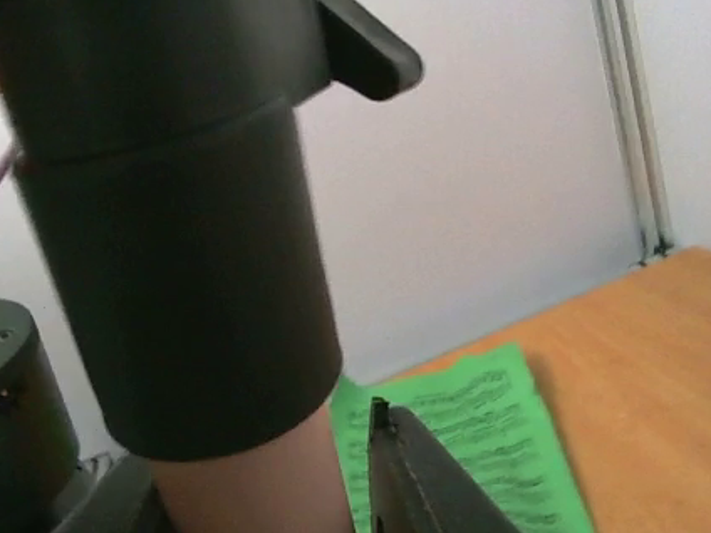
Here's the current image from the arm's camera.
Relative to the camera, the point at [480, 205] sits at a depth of 31.7 inches.
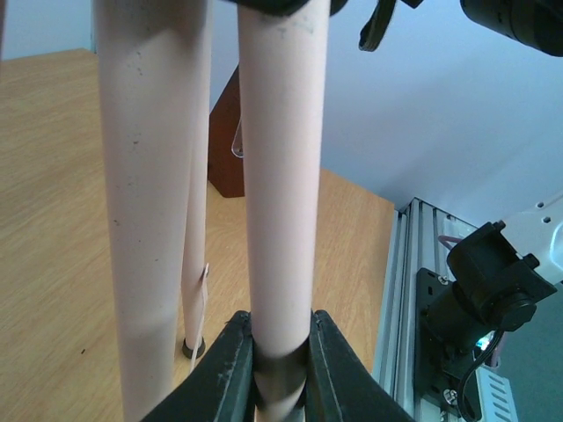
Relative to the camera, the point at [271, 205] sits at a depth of 2.4 inches.
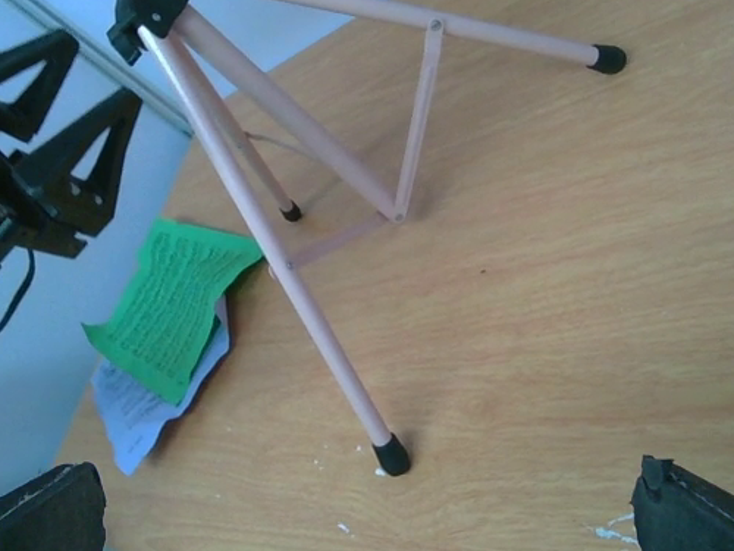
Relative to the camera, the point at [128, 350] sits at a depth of 28.8 inches.
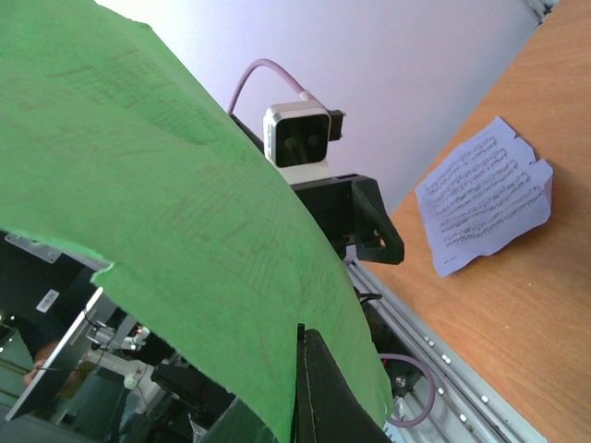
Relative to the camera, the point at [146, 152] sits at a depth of 3.5 inches.
